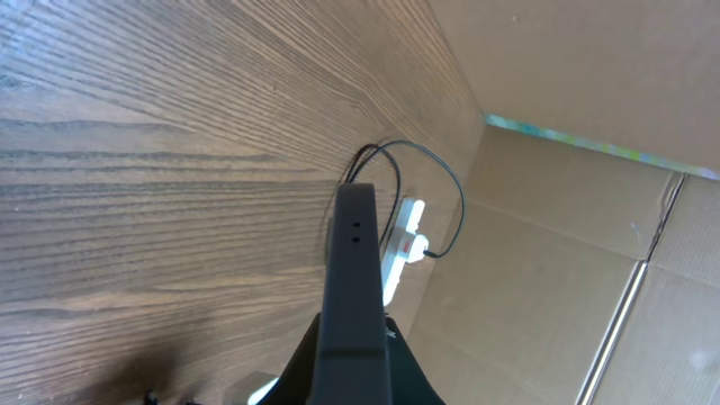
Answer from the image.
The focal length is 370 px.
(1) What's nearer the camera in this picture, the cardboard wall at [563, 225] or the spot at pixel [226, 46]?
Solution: the spot at pixel [226, 46]
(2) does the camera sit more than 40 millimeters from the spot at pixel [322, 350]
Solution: yes
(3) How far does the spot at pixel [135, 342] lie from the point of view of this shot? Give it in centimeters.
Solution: 27.6 centimeters
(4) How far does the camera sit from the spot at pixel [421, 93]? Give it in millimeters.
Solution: 568 millimeters
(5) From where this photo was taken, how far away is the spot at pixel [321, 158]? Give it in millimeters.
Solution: 400 millimeters
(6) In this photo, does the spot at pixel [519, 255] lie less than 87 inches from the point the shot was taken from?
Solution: yes
